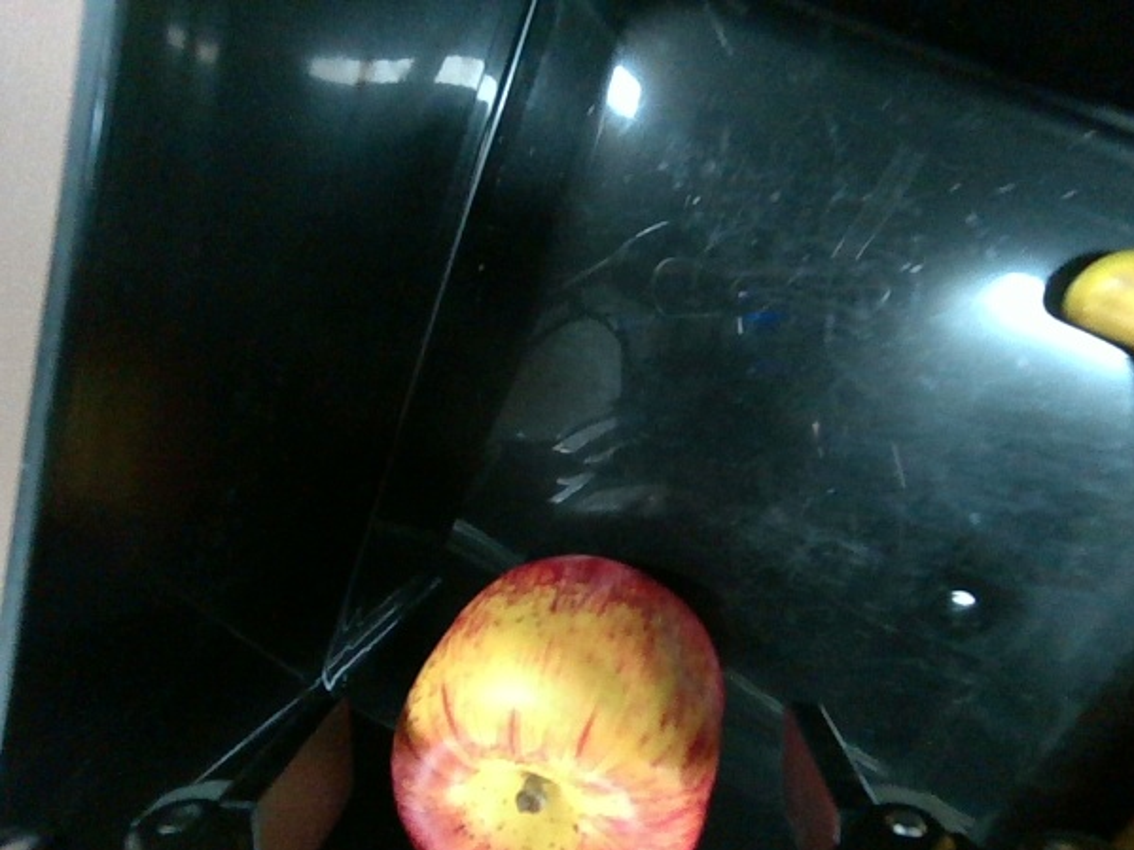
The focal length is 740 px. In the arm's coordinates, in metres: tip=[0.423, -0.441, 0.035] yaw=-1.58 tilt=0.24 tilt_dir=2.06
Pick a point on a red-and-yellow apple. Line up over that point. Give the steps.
Red-and-yellow apple: pixel (559, 760)
Where the gripper would land: (565, 739)
Offset right in the image ~ 0.007 m
Offset up in the image ~ 0.014 m, after correcting for the viewing angle (in raw pixels, the point is below the landing spot)
Image right, in the arm's axes = (cos(yaw), sin(yaw)) = (cos(-1.58), sin(-1.58)) = (-0.009, -1.000)
Image up, in the arm's axes = (-sin(yaw), cos(yaw)) = (1.000, -0.009)
Move = offset right * image right + offset up * image up = 0.007 * (-0.009, -1.000) + 0.014 * (1.000, -0.009) = (0.014, -0.007) m
Goal = tip + move = (0.423, -0.441) + (0.014, -0.007) = (0.437, -0.448) m
Length of the move = sqrt(0.014**2 + (-0.007)**2) = 0.016 m
Lined up to begin with (within 0.02 m)? 0.016 < 0.02, so yes
